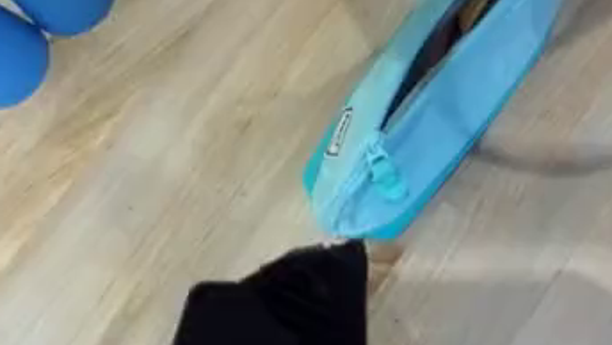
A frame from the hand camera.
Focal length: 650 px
1. Depth of the surface at (570, 281) from the viewer?
A) 63.8 cm B) 40.3 cm
B
2. How far apart, point to point, are the surface at (88, 317) and the surface at (436, 143)?
A) 56.9 cm B) 27.1 cm C) 39.3 cm
B
3. Which lies at a shorter distance from the camera: the surface at (515, 317) or the surface at (72, 88)?
A) the surface at (72, 88) B) the surface at (515, 317)
B
4. Distance, the surface at (337, 184) to the surface at (570, 281)?
A) 32.0 cm B) 16.7 cm
B
5. Find out if the surface at (436, 143) is farther than 22 cm from the camera
A) No B) Yes
B
6. Which is the closer of the two, the surface at (337, 184) or the surface at (88, 317)?
A) the surface at (337, 184) B) the surface at (88, 317)
A
7. Can you tell if the surface at (173, 326) is more than 96 cm away from the camera?
A) Yes B) No
B
